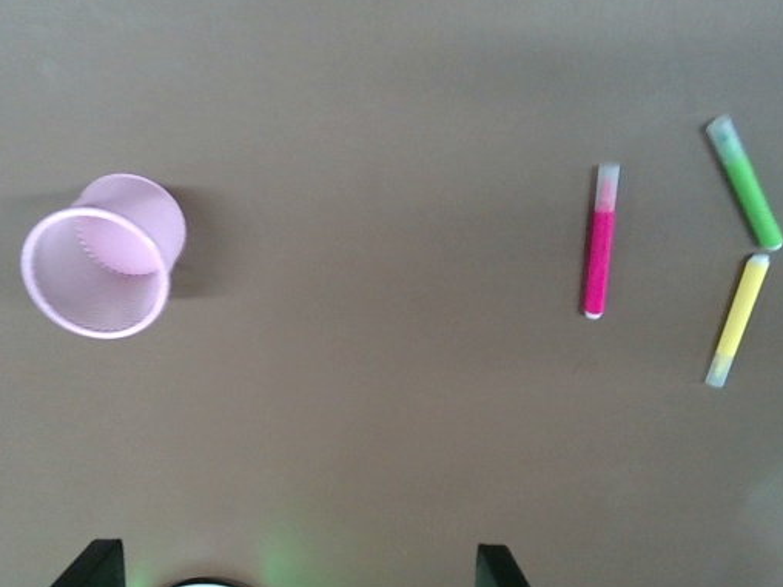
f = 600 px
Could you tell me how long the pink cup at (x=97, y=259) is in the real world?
approx. 12.3 cm
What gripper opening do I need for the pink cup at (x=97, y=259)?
approx. 8.6 cm
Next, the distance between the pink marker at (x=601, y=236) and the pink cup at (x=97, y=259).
approx. 40.3 cm
